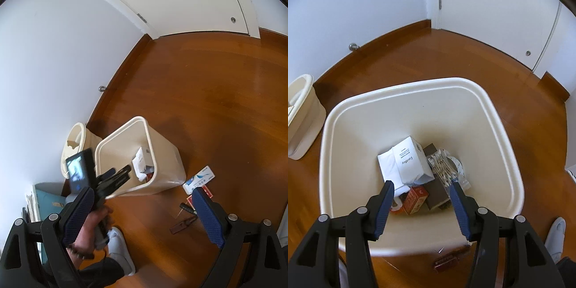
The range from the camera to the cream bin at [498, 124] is 7.9 inches.
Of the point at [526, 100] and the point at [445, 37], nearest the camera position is the point at [526, 100].
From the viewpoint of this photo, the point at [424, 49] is 27.9 inches away.
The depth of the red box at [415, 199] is 10.3 inches.
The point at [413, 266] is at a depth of 11.3 inches.
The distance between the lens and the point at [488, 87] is 22.9 inches.
